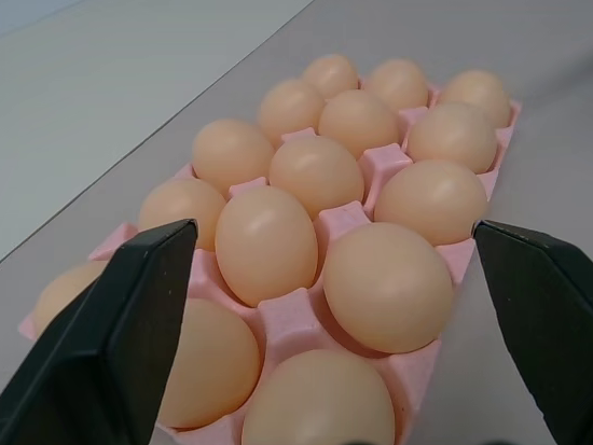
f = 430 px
Prompt: Of the two, the pale tan-orange egg near <265, 241> and the surface at <70, 310>, which is closest to the camera?
Response: the surface at <70, 310>

Prompt: Which sits in front relative to the camera, the surface at <386, 426> or the surface at <305, 324>?
Response: the surface at <386, 426>

Prompt: What's the range from the camera to the surface at <279, 283>?
Response: 14.6 centimetres

